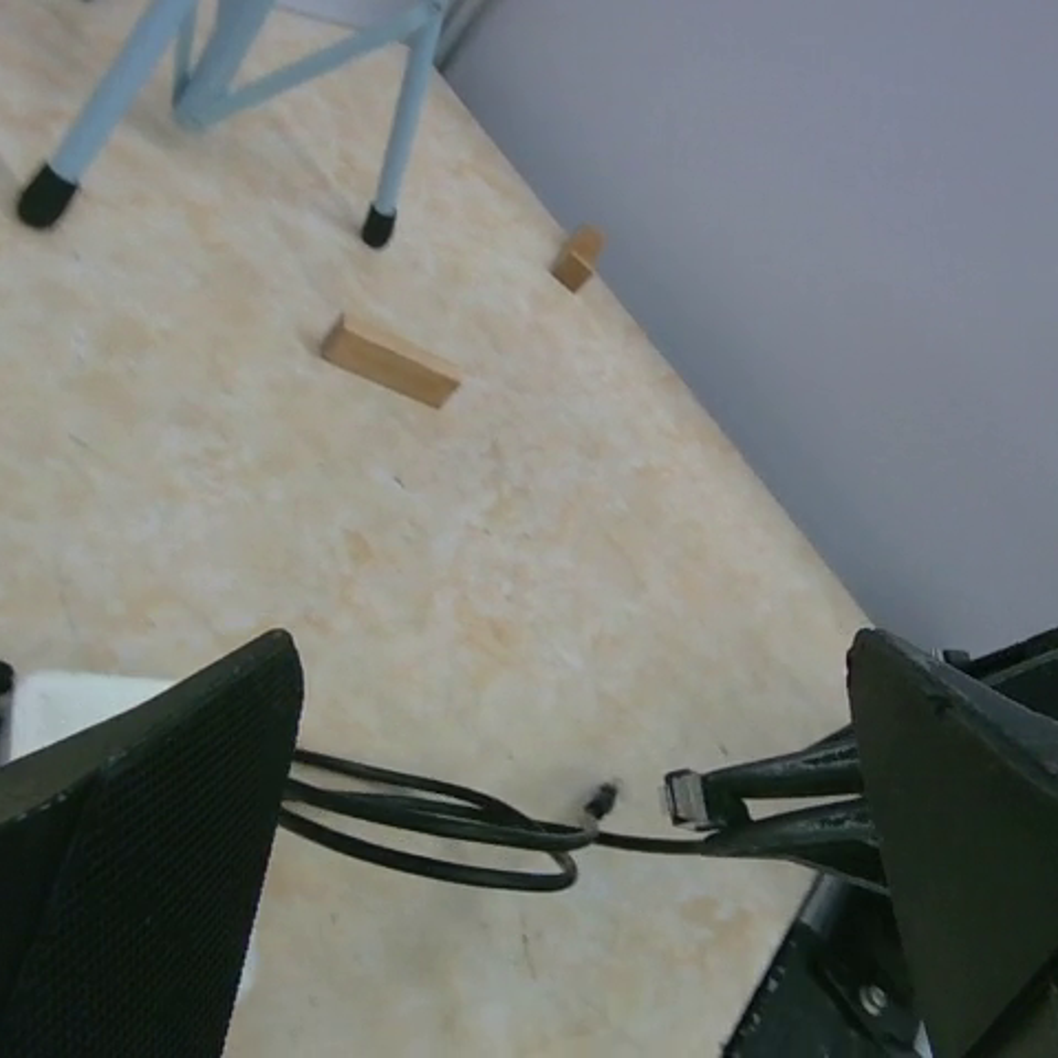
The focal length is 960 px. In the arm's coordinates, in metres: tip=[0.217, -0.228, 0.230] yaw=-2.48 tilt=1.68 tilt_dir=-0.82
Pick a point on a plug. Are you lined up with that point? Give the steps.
Plug: at (602, 801)
Going straight down, the gripper lands at: (100, 1057)
Offset right in the image ≈ 0.182 m
Offset up in the image ≈ 0.152 m
Image right, in the arm's axes = (cos(yaw), sin(yaw)) = (cos(-2.48), sin(-2.48)) = (-0.789, -0.614)
Image up, in the arm's axes = (-sin(yaw), cos(yaw)) = (0.614, -0.789)
Move = offset right × image right + offset up × image up = 0.182 × (-0.789, -0.614) + 0.152 × (0.614, -0.789) = (-0.050, -0.232) m
Goal = tip + move = (0.217, -0.228) + (-0.050, -0.232) = (0.167, -0.460) m
Length of the move = √((-0.050)² + (-0.232)²) = 0.237 m
Lined up (within 0.02 m)? 0.237 ≥ 0.02, so no
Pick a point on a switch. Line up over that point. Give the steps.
Switch: at (67, 702)
Going straight down, the gripper lands at: (100, 1057)
Offset right in the image ≈ -0.050 m
Offset up in the image ≈ 0.084 m
Image right, in the arm's axes = (cos(yaw), sin(yaw)) = (cos(-2.48), sin(-2.48)) = (-0.789, -0.614)
Image up, in the arm's axes = (-sin(yaw), cos(yaw)) = (0.614, -0.789)
Move = offset right × image right + offset up × image up = -0.050 × (-0.789, -0.614) + 0.084 × (0.614, -0.789) = (0.091, -0.036) m
Goal = tip + move = (0.217, -0.228) + (0.091, -0.036) = (0.308, -0.264) m
Length of the move = √(0.091² + (-0.036)²) = 0.098 m
Lined up before moving (within 0.02 m)? 0.098 ≥ 0.02, so no
